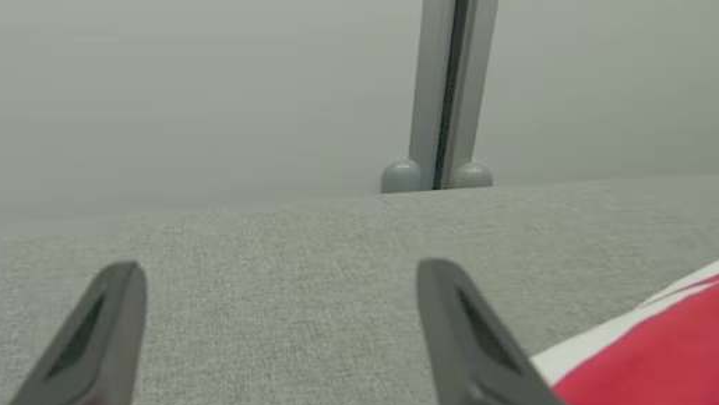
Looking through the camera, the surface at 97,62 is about 23 in away.
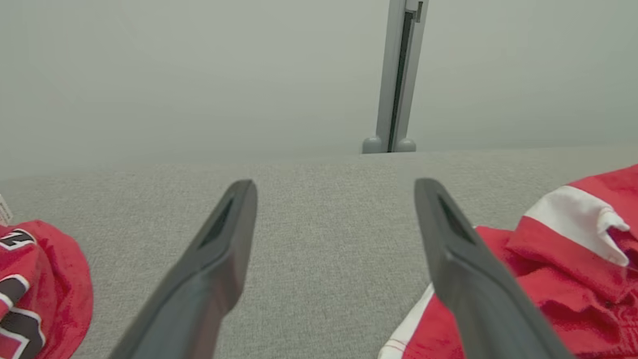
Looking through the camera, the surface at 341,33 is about 27 in away.
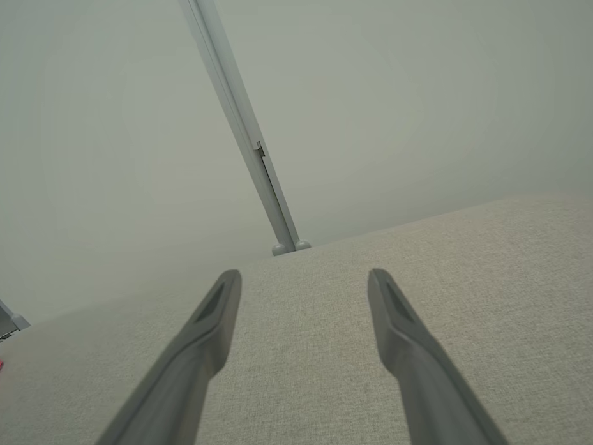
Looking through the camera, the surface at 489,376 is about 9 in away.
